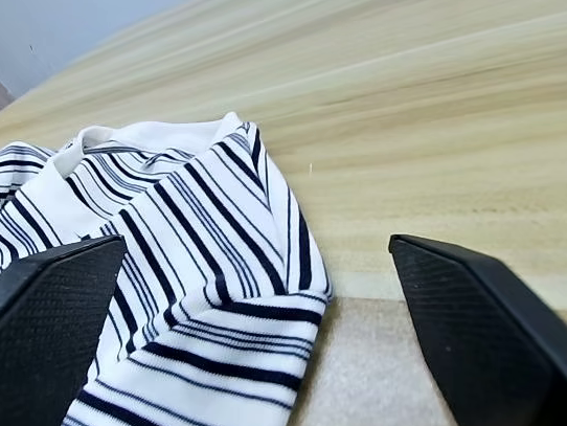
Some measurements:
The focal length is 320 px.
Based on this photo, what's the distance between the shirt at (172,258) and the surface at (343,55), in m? Approximately 0.187m.
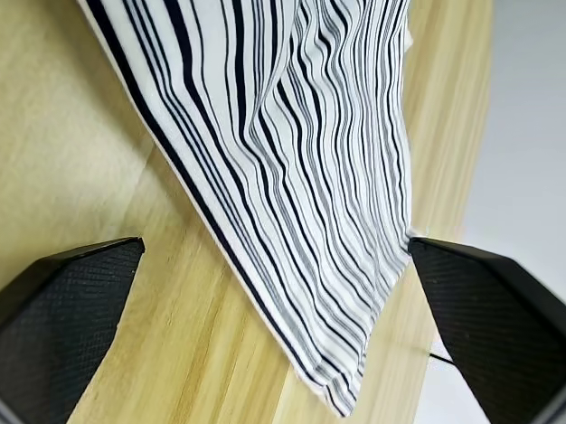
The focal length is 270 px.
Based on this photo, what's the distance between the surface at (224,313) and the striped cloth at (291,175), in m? Approximately 0.079m.
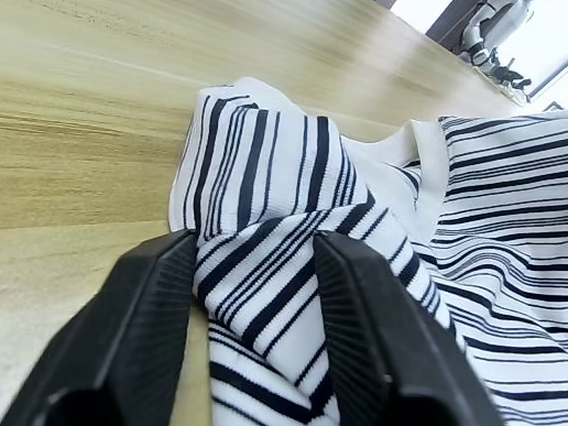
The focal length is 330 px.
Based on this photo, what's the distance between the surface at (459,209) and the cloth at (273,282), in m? Approximately 0.127m.
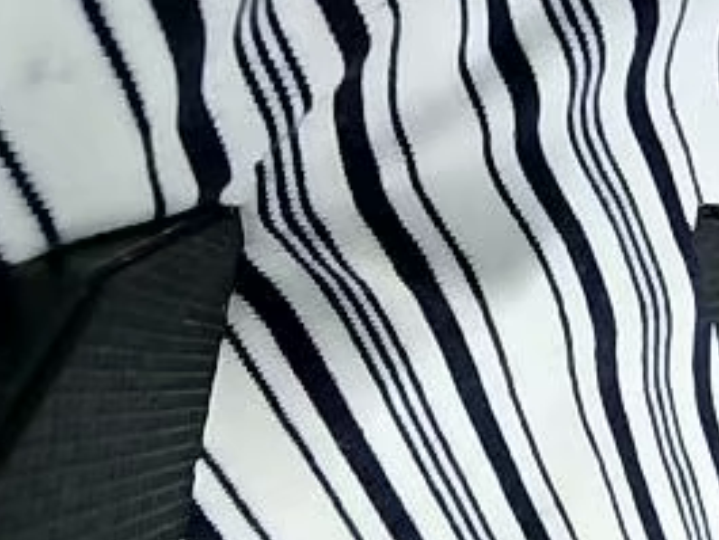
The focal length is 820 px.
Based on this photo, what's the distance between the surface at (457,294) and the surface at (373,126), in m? Approximately 0.029m.
